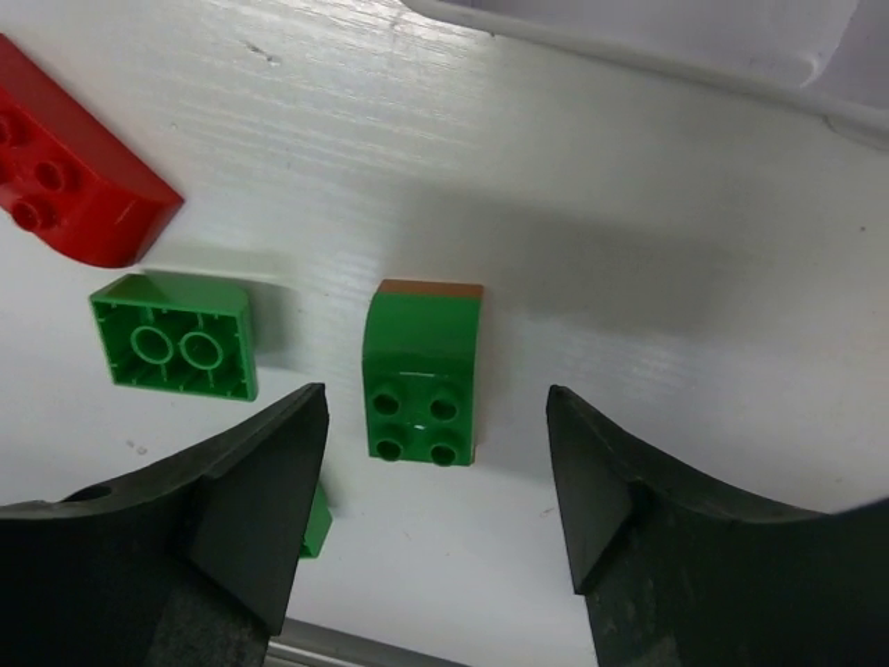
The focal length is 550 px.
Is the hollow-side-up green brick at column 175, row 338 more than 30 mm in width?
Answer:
yes
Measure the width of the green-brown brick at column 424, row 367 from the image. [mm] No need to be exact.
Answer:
31 mm
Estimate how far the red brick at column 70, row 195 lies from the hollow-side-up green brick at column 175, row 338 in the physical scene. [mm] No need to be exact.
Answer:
48 mm
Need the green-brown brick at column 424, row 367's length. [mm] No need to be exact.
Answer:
54 mm
